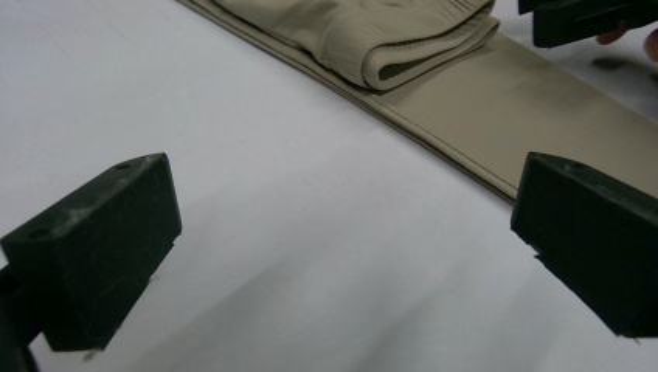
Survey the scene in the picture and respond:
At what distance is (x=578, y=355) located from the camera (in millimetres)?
118

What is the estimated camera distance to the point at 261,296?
11.4 centimetres

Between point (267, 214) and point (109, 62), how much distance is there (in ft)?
0.416

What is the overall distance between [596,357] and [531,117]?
5.10 inches

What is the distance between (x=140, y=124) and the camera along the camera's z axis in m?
0.154

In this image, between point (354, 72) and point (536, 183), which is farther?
point (354, 72)

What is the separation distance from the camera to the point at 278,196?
141 millimetres

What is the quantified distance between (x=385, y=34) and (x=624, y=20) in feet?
0.434

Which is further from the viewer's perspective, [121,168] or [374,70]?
[374,70]

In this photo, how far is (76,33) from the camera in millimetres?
189

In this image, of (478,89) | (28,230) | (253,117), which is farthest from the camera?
(478,89)

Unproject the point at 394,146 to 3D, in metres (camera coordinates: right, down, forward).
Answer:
(0.033, -0.020, 0.169)

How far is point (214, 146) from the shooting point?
152mm

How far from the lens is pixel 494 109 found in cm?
19.4

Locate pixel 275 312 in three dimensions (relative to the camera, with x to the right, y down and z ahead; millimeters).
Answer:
(-18, 42, 112)

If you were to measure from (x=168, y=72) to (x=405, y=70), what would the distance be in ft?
0.431

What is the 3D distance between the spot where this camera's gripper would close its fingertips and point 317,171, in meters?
0.045

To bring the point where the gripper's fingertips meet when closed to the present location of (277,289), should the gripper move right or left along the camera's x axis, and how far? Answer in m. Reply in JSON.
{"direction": "left", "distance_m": 0.023}

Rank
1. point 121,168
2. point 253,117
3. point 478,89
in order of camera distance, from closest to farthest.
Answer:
1. point 121,168
2. point 253,117
3. point 478,89

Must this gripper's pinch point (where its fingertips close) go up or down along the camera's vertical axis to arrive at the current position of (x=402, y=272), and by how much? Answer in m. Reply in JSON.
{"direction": "down", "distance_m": 0.037}

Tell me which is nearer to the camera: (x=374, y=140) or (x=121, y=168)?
(x=121, y=168)

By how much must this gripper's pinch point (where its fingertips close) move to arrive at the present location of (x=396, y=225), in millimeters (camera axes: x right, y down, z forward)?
(23, 21, 32)

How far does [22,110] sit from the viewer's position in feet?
0.488

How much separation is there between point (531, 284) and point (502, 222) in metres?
0.029

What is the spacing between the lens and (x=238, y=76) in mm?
185

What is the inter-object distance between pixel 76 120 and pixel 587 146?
261 mm

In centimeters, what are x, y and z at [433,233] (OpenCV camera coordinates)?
(4.4, 2.0, 14.1)
